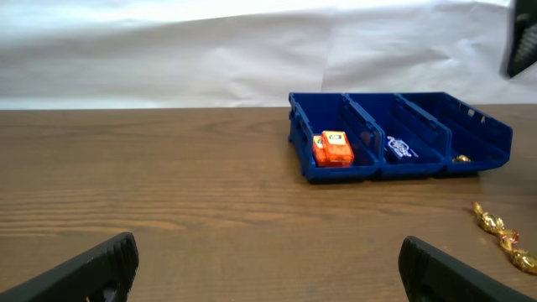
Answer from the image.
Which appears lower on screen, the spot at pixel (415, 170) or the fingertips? the fingertips
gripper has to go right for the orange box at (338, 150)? yes
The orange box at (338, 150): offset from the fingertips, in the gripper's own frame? 3.5 inches to the right / 3.8 inches down / 11.1 inches forward
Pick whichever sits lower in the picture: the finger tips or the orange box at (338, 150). the finger tips
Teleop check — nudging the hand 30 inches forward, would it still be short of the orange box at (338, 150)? no
